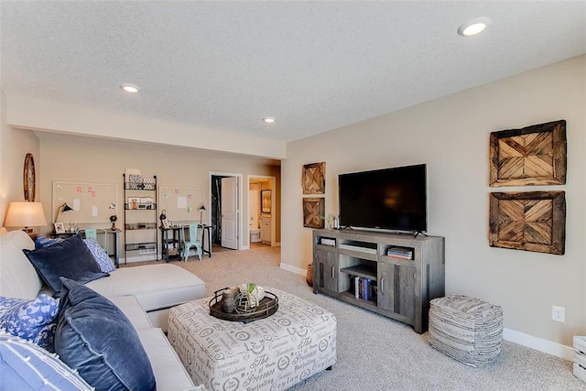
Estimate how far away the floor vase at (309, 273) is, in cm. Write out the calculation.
Edge pixels: (310, 263), (310, 286)
Actual size ≈ 35.1 cm
Size in the image = 286 - 263 = 23 px
Focal length ≈ 280 px
Depth = focal length * actual size / size in the image = 280 * 35.1 / 23 = 427.3 cm
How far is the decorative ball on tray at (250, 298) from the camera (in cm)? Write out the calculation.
Edge pixels: (237, 295), (265, 295)
Actual size ≈ 21.0 cm
Size in the image = 265 - 237 = 28 px
Depth = focal length * actual size / size in the image = 280 * 21.0 / 28 = 210.0 cm
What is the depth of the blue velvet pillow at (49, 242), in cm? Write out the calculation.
Edge pixels: (34, 244), (63, 239)
Actual size ≈ 27.0 cm
Size in the image = sqrt((63 - 34)^2 + (244 - 239)^2) = 29 px
Depth = focal length * actual size / size in the image = 280 * 27.0 / 29 = 260.7 cm
